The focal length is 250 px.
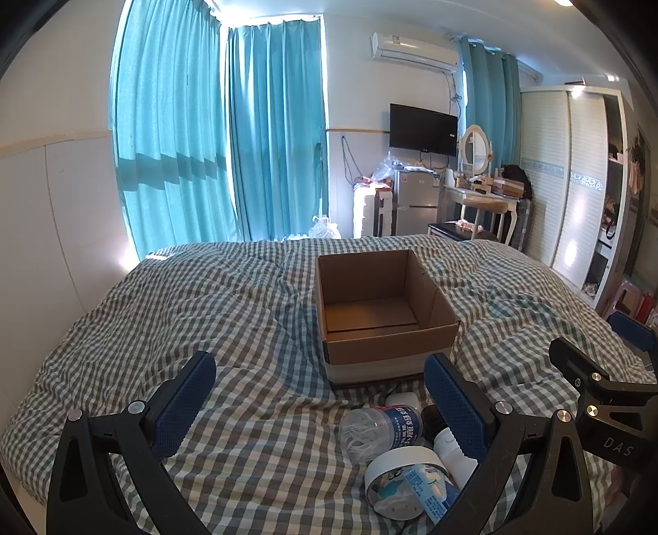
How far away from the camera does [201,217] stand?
157.5 cm

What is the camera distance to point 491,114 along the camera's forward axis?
5.906 feet

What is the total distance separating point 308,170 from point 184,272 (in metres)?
2.070

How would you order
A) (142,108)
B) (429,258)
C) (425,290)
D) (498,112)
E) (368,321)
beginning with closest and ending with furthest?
1. (425,290)
2. (368,321)
3. (429,258)
4. (142,108)
5. (498,112)

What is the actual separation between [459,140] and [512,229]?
3.468 feet

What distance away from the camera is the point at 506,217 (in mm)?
2074

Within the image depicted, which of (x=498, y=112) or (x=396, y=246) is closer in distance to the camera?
(x=396, y=246)

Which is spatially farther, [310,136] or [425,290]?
[310,136]

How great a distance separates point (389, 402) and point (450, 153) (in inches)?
101.85

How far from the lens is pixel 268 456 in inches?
7.76

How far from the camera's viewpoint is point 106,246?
639mm

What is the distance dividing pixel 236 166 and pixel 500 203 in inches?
88.56

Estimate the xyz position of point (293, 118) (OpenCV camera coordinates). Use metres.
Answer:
(-0.243, -1.562, 2.040)

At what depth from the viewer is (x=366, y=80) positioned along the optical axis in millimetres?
1778

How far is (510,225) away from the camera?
6.700 ft

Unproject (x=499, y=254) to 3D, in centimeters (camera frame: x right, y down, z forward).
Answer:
(59.7, -9.4, 67.9)

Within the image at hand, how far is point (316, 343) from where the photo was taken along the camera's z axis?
1.433ft

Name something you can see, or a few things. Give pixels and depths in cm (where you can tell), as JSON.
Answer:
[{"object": "white wardrobe", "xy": [575, 177]}, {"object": "small fridge", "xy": [415, 206], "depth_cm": 201.0}, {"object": "clear plastic bottle", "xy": [381, 428]}, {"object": "dressing table", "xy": [481, 197]}]
